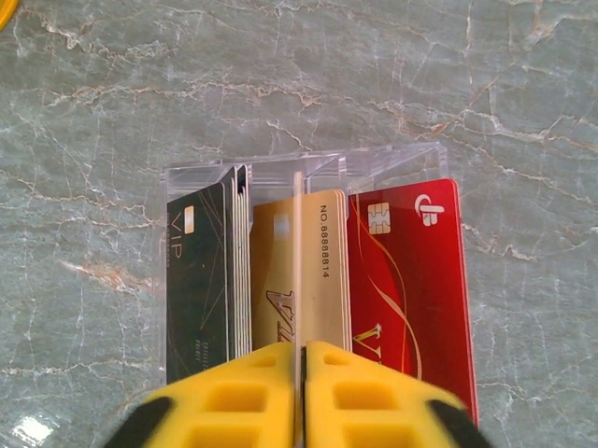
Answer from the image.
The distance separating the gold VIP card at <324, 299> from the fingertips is 1.3 in.
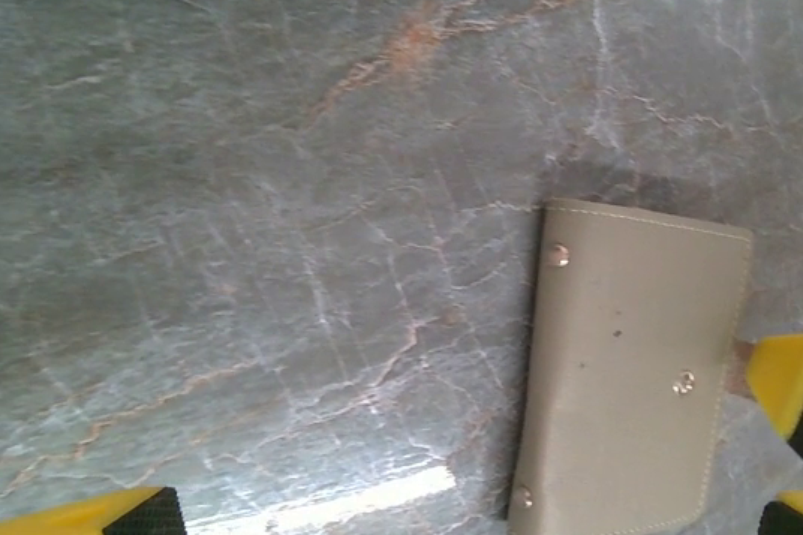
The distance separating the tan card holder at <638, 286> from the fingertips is 4.1 in.
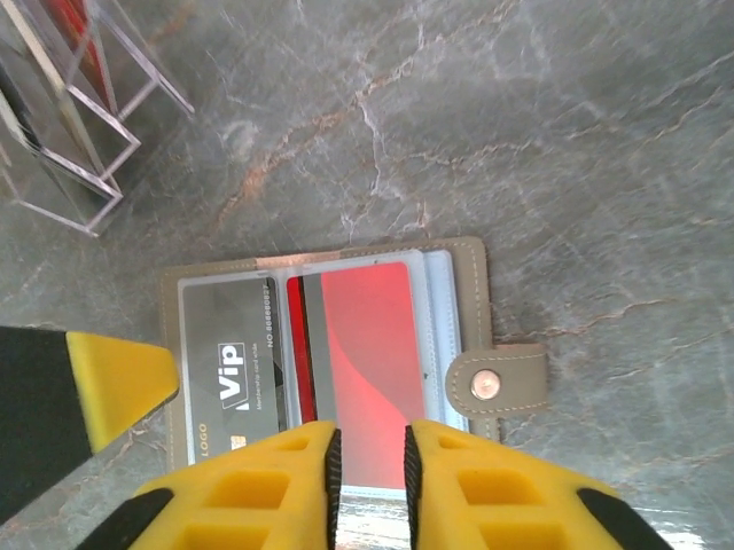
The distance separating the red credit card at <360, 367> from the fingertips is 3.3 in.
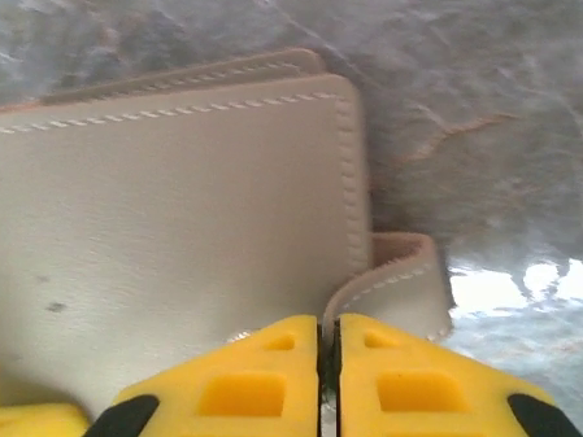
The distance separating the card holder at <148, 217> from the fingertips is 1.7 in.
